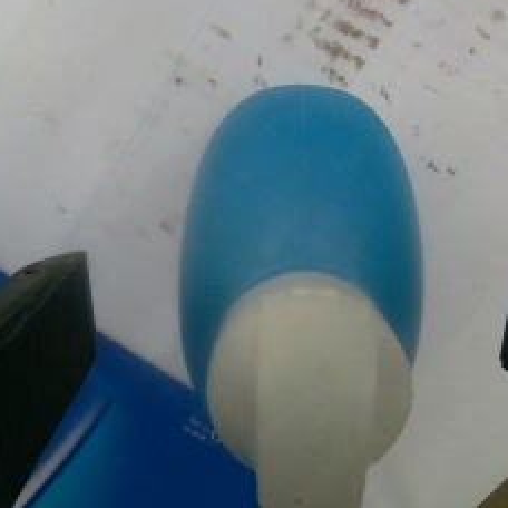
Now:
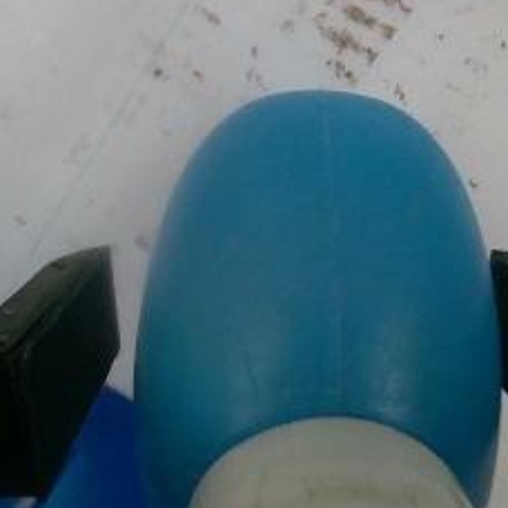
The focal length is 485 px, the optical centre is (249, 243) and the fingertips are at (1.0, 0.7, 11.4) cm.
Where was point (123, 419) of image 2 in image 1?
[156, 391]
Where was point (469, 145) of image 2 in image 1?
[445, 138]
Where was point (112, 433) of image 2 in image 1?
[146, 401]
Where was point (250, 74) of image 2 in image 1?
[257, 80]
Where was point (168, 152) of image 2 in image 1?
[187, 148]
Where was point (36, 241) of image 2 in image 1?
[75, 227]
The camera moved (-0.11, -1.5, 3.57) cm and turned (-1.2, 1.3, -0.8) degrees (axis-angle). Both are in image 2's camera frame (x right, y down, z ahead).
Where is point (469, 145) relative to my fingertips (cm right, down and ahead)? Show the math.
Match in image 1: (445, 138)
Lens distortion: small
Corrected for the turn = (445, 138) rotated by (1.2, -1.3, 0.8) degrees = (435, 131)
Parallax in x = 435 - 469 = -34 px
Pixels from centre = 435 - 249 = 186 px
Depth = (focal length * move right - pixels from centre * move ahead) / parallax = (485 * (-0.11) - 186 * 3.57) / (-34) = (-53.35 - 664.02) / (-34) = -717.37 / (-34) = 21.1 cm
Right of the camera = (x - centre x) * depth / focal length = (469 - 249) * 21.1 / 485 = 9.6 cm
Down from the camera = (y - centre y) * depth / focal length = (145 - 243) * 21.1 / 485 = -4.3 cm
Offset = (right, down, depth) - fingertips = (9.6, -4.3, 21.1) - (1.0, 0.7, 11.4) = (8.6, -5.0, 9.7) cm
Between the fingers? no
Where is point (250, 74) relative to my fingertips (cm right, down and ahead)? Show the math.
Match in image 1: (257, 80)
Lens distortion: small
Corrected for the turn = (257, 80) rotated by (1.2, -1.3, 0.8) degrees = (248, 69)
Parallax in y = 69 - 74 = -5 px, too small to triangulate
Depth by eye ~ 20.8 cm
Right of the camera = (x - centre x) * depth / focal length = (250 - 249) * 20.8 / 485 = 0.0 cm
Down from the camera = (y - centre y) * depth / focal length = (74 - 243) * 20.8 / 485 = -7.2 cm
Offset = (right, down, depth) - fingertips = (0.0, -7.2, 20.8) - (1.0, 0.7, 11.4) = (-1.0, -7.9, 9.4) cm
Between the fingers? no
